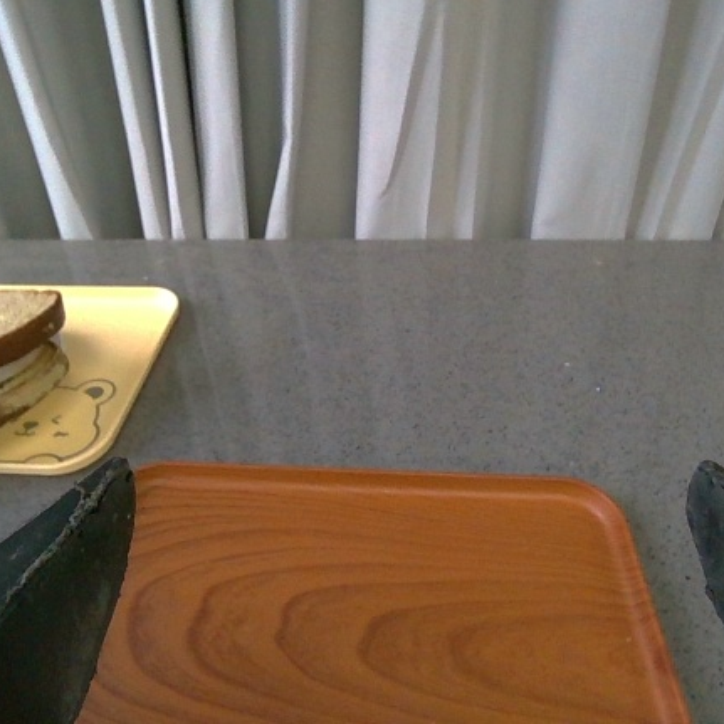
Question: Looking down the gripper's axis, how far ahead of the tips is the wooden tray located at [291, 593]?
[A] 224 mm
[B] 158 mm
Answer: [B] 158 mm

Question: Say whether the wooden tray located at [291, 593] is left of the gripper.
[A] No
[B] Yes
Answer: [B] Yes

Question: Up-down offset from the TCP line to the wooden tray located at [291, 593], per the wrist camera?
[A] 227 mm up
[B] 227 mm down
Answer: [B] 227 mm down

